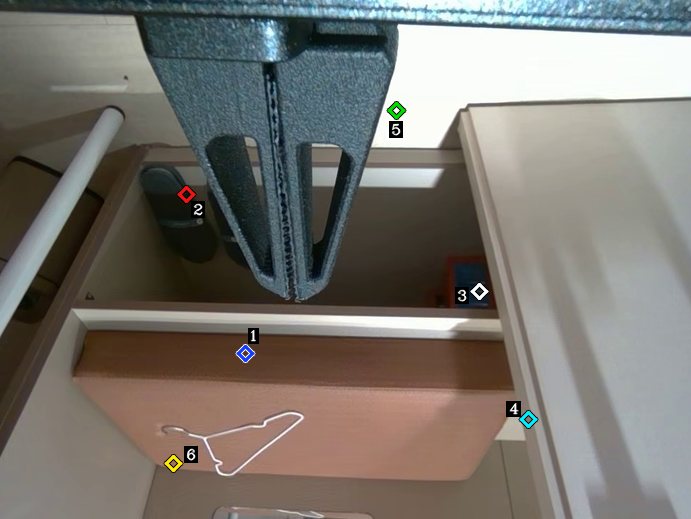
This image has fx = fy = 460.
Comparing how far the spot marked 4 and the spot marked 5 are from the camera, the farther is the spot marked 5.
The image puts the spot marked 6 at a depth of 39 inches.
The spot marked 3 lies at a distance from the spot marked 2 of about 27 inches.
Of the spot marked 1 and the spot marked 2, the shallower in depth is the spot marked 1.
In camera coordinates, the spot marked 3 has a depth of 42 inches.
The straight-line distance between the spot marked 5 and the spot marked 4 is 24 inches.
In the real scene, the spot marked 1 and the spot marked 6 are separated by 18 inches, point to point.
